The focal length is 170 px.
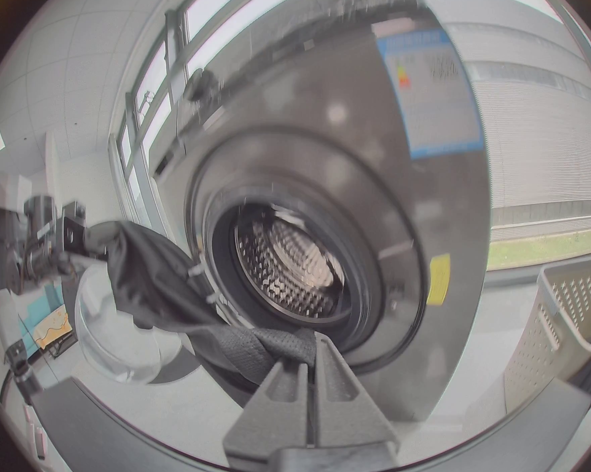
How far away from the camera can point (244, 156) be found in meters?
0.211

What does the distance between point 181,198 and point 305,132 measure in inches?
11.55

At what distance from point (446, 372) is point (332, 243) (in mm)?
274

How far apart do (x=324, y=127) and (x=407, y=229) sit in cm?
12.4

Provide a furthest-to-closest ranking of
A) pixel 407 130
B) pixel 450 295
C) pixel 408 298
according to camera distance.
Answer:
pixel 408 298 → pixel 450 295 → pixel 407 130

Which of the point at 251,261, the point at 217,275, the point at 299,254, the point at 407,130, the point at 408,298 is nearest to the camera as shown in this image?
the point at 407,130

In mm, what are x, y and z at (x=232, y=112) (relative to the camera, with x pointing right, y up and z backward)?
(-80, 153, -185)

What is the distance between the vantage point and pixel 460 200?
4.28 inches

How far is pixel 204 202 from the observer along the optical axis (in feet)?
0.957

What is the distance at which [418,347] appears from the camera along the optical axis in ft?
0.569

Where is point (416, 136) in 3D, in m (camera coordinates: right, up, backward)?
(0.096, 0.082, -0.111)

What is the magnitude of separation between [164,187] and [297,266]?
0.432 m

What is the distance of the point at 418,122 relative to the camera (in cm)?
10.5

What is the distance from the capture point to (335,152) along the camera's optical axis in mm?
153

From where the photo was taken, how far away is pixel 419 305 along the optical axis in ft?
0.524

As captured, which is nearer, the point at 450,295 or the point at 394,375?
the point at 450,295

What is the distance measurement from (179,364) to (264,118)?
56.0 centimetres

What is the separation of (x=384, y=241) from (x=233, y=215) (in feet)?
0.862

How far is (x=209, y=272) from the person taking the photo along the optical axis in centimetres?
37.6

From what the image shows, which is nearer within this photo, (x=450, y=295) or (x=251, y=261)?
(x=450, y=295)

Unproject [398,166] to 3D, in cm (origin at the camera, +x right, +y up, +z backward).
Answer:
(8.6, 6.0, -12.8)

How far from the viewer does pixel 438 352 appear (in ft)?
0.524

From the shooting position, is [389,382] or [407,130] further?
[389,382]
